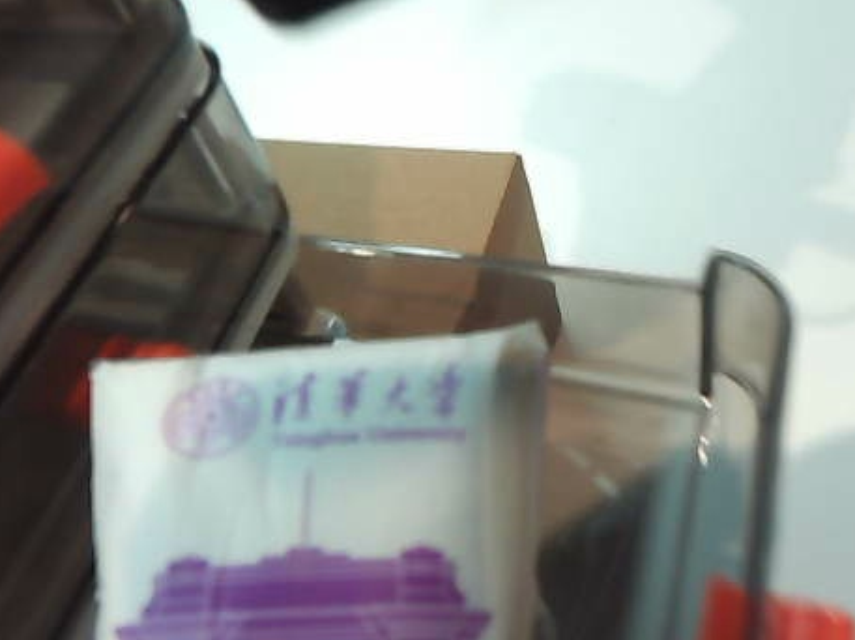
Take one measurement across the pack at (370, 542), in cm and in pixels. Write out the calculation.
True span ≈ 4.4 cm
Opposite edges: (98, 542), (534, 542)
Apparent span = 534 - 98 = 436 px
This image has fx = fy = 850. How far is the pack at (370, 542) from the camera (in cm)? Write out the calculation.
Distance = focal length · true span / apparent span = 850 · 4.4 / 436 = 8.6 cm
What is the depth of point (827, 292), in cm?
31.2
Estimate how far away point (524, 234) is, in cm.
28.3
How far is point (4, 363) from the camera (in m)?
0.127
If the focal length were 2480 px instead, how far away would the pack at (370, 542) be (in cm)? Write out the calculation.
Distance = focal length · true span / apparent span = 2480 · 4.4 / 436 = 25.0 cm
